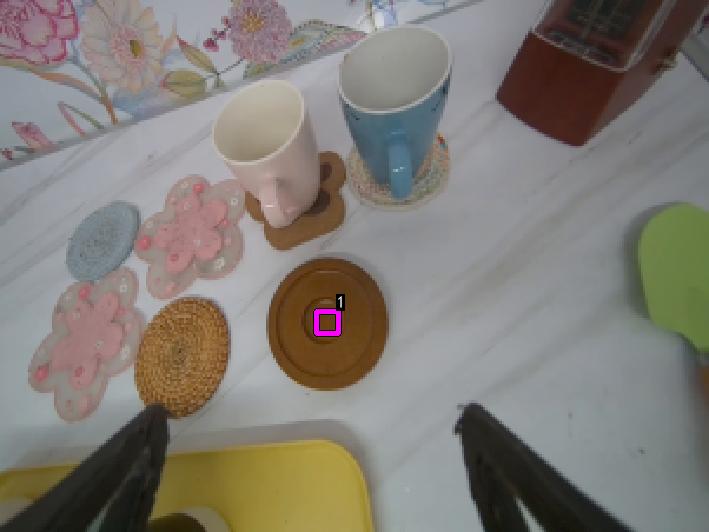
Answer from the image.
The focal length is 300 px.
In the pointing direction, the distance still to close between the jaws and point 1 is 15.1 cm.
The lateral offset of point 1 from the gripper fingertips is 1.8 cm right.
